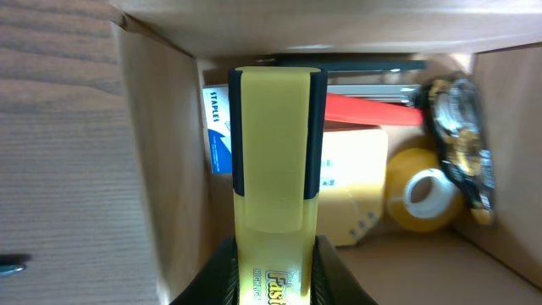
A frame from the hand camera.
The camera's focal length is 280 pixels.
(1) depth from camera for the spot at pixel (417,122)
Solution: 16.3 cm.
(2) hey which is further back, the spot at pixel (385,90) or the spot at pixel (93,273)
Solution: The spot at pixel (93,273).
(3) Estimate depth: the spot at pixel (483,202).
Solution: 16.5 cm.
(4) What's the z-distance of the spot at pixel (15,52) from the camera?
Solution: 15.3 cm.
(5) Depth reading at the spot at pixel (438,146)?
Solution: 16.5 cm.
